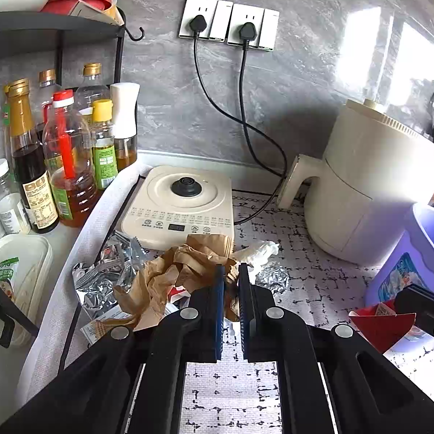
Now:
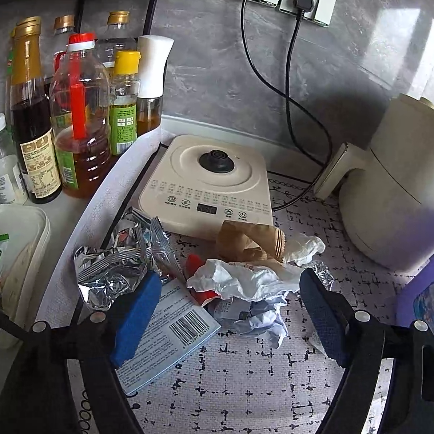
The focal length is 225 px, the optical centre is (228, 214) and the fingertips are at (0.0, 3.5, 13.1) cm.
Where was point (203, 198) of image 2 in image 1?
[173, 219]
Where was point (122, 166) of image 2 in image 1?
[107, 198]
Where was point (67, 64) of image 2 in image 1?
[54, 118]
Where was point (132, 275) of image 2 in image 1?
[115, 279]
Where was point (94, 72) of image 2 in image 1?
[76, 123]
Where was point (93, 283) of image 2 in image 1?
[87, 288]
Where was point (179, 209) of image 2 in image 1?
[154, 229]
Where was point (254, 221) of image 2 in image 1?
[217, 234]
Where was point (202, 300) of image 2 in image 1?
[169, 297]
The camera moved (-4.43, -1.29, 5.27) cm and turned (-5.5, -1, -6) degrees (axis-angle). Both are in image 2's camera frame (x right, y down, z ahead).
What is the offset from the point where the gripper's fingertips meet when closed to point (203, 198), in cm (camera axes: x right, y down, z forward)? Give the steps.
In image 1: (173, 219)
Lens distortion: small
Corrected for the turn = (173, 219) rotated by (5.5, 1, 6) degrees = (178, 192)
Shift in x = 178 - 203 = -25 px
Pixels from centre = 178 - 228 = -50 px
Depth = (focal length × move right - pixels from centre × move ahead) / shift = (225 × (-4.43) - (-50) × 5.27) / (-25) = (-996.75 - (-263.5)) / (-25) = -733.25 / (-25) = 29.3 cm
Right of the camera = (x - centre x) × depth / focal length = (203 - 228) × 29.3 / 225 = -3.3 cm
Down from the camera = (y - centre y) × depth / focal length = (198 - 214) × 29.3 / 225 = -2.1 cm
Offset = (right, down, depth) - fingertips = (-3.3, -2.1, 29.3) - (0.0, 3.5, 13.1) = (-3.3, -5.6, 16.2) cm
Would closing now pinch that exact spot? no
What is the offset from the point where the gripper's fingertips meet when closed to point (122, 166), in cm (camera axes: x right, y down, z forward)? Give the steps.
In image 1: (107, 198)
Lens distortion: too large to triangulate
Estimated depth ≈ 28.7 cm
Right of the camera ≈ -15.0 cm
Down from the camera ≈ -6.7 cm
Offset = (right, down, depth) - fingertips = (-15.0, -6.7, 28.7) - (0.0, 3.5, 13.1) = (-15.0, -10.2, 15.6) cm
Would closing now pinch that exact spot? no
